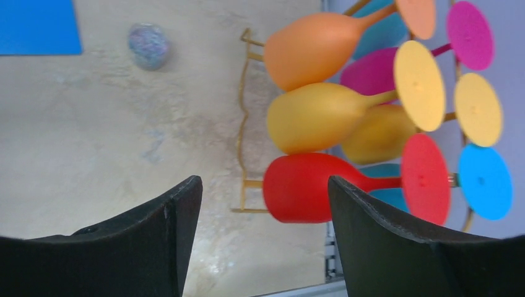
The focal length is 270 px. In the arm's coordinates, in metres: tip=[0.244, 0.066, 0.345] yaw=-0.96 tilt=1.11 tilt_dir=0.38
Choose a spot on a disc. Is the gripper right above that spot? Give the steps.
Disc: at (483, 176)
Spot straight below the gripper: (181, 191)
Offset right in the picture ≈ 0.234 m
Offset up in the picture ≈ 0.010 m
Picture right, in the arm's axes = (cos(yaw), sin(yaw)) = (cos(-0.96), sin(-0.96)) = (0.574, -0.819)
Picture up, in the arm's axes = (-sin(yaw), cos(yaw)) = (0.819, 0.574)
Move = offset right × picture right + offset up × picture up = 0.234 × (0.574, -0.819) + 0.010 × (0.819, 0.574) = (0.143, -0.186) m
Target = tip + move = (0.244, 0.066) + (0.143, -0.186) = (0.387, -0.120) m
Distance to move = √(0.143² + (-0.186)²) = 0.235 m
Lined up (within 0.02 m)? 0.235 ≥ 0.02, so no
